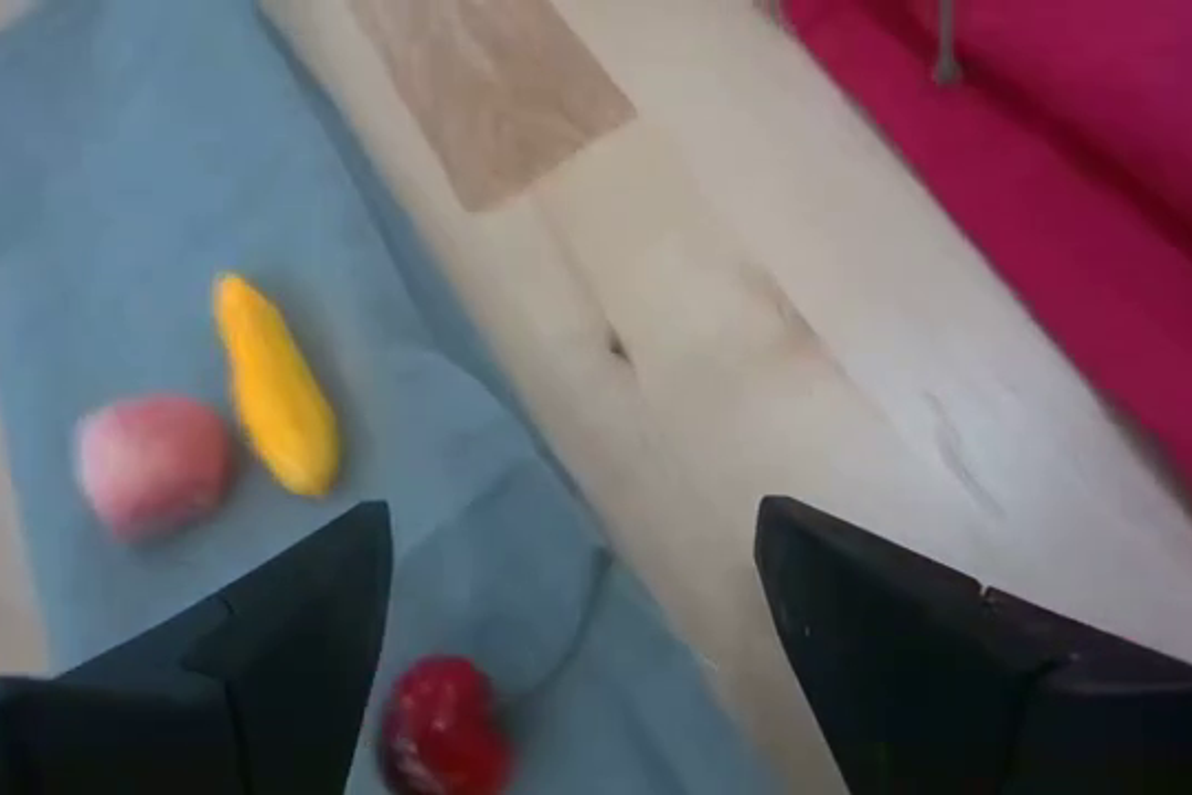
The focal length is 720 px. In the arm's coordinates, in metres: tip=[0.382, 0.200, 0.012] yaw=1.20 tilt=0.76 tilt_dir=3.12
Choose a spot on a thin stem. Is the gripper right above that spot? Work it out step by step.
Thin stem: pixel (577, 634)
Spot straight below the gripper: (603, 541)
Offset right in the image: about -0.006 m
Offset up in the image: about -0.016 m
Image right, in the arm's axes = (cos(yaw), sin(yaw)) = (cos(1.20), sin(1.20)) = (0.362, 0.932)
Image up, in the arm's axes = (-sin(yaw), cos(yaw)) = (-0.932, 0.362)
Move = offset right * image right + offset up * image up = -0.006 * (0.362, 0.932) + (-0.016) * (-0.932, 0.362) = (0.013, -0.011) m
Target = tip + move = (0.382, 0.200) + (0.013, -0.011) = (0.395, 0.189) m
Distance to move = sqrt(0.013^2 + (-0.011)^2) = 0.017 m
Lined up (within 0.02 m)? 0.017 < 0.02, so yes
